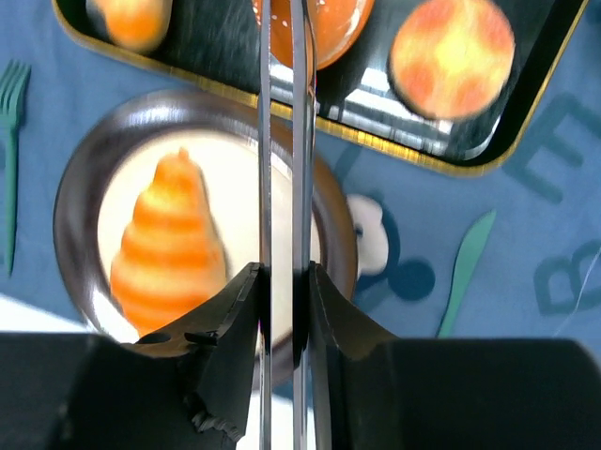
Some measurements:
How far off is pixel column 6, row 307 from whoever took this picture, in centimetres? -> ~33.5 centimetres
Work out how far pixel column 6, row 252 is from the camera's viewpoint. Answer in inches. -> ~12.5 inches
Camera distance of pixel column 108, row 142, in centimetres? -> ~25.3 centimetres
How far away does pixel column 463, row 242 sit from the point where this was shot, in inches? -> ~9.9 inches
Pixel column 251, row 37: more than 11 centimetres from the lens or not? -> yep
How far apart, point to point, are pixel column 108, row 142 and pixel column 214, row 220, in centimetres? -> ~9.0 centimetres
